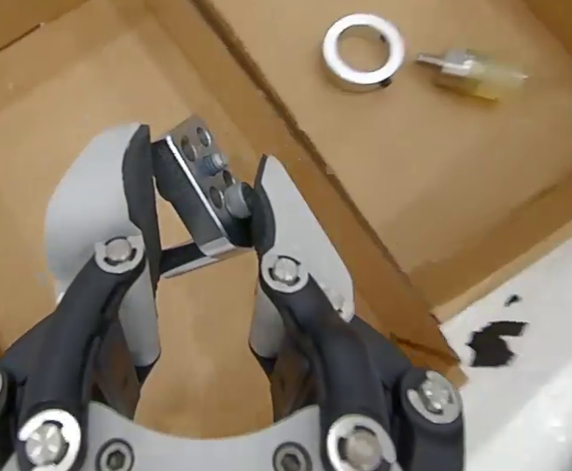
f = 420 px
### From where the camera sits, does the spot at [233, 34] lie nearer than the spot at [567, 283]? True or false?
true

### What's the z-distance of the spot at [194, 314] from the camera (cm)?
25.6cm

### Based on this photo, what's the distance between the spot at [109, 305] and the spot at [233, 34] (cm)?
17.9cm

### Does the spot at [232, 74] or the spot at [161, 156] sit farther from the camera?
the spot at [232, 74]

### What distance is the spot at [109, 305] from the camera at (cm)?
8.0cm

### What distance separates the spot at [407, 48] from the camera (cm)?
28.8cm

